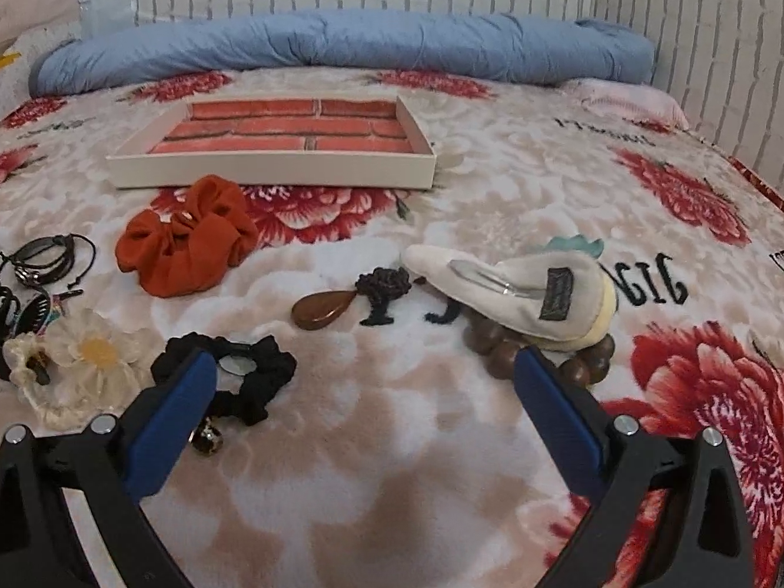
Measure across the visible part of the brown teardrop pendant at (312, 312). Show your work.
Actual size ≈ 3.8 cm
Edges: (291, 319), (353, 300)
Apparent size = √((353 − 291)² + (319 − 300)²) = 65 px
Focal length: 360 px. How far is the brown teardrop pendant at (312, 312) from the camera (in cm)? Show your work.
Depth = focal length × actual size ÷ apparent size = 360 × 3.8 ÷ 65 = 21.0 cm
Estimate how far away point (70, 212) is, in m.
0.281
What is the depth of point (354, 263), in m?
0.251
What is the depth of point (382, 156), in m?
0.316
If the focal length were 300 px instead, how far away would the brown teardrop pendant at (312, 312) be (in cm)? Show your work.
Depth = focal length × actual size ÷ apparent size = 300 × 3.8 ÷ 65 = 17.5 cm
